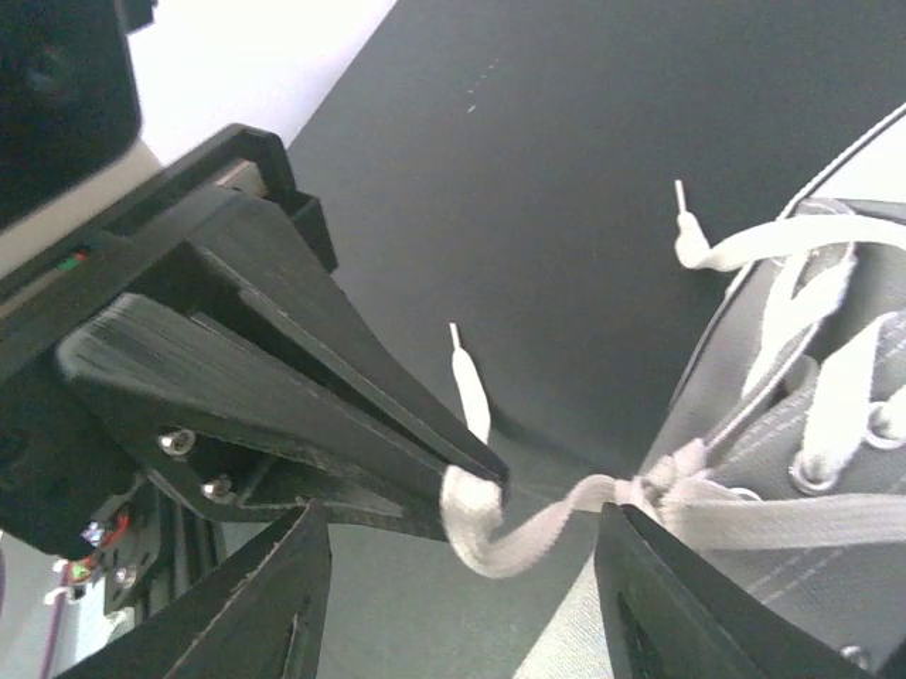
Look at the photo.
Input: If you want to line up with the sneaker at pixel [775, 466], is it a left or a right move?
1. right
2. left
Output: 1
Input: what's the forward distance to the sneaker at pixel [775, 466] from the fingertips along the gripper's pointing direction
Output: 1.9 centimeters
